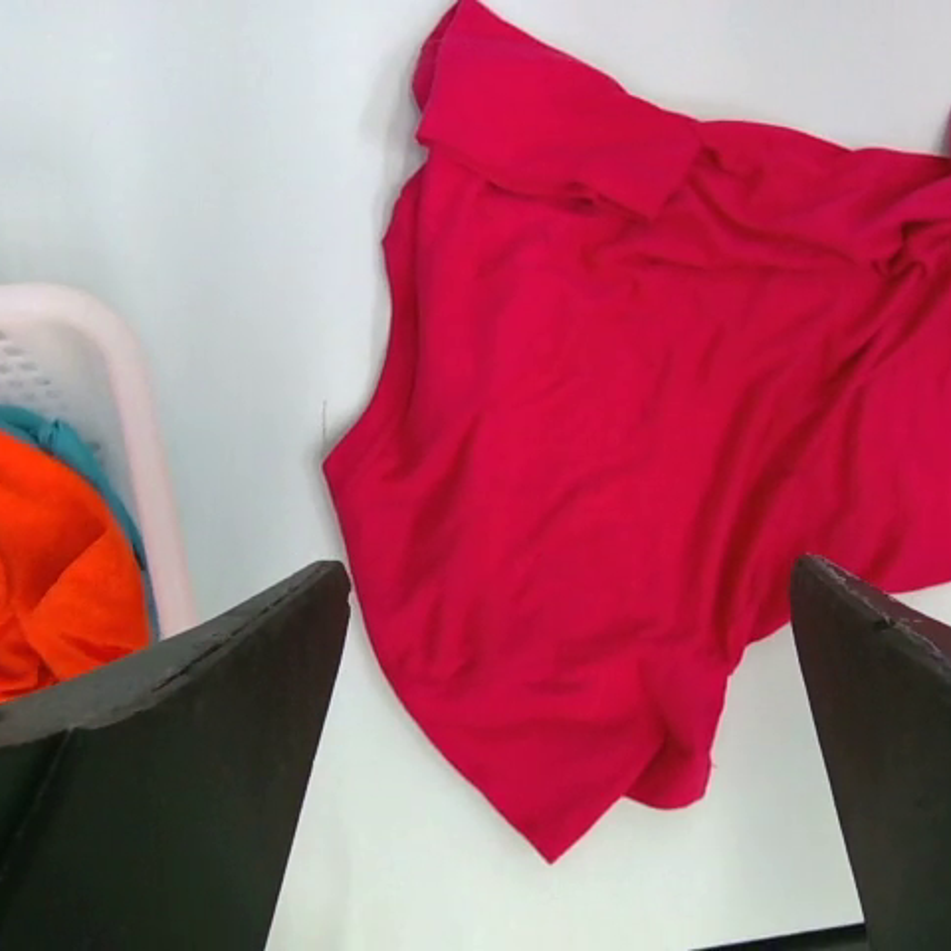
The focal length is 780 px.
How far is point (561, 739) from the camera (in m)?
0.446
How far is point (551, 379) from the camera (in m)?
0.466
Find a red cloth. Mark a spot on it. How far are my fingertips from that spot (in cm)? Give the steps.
Where the fingertips would meet: at (565, 573), depth ~ 14.9 cm
Red cloth: at (698, 355), depth ~ 50.0 cm
Ahead = object depth - fingertip depth = 50.0 - 14.9 = 35.1 cm
Right of the fingertips ~ 8.1 cm
Down from the fingertips ~ -9.9 cm
Straight-line distance = sqrt(ahead**2 + right**2 + down**2) = sqrt(35.1**2 + 8.1**2 + (-9.9)**2) = 37.4 cm
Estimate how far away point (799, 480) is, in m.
0.505
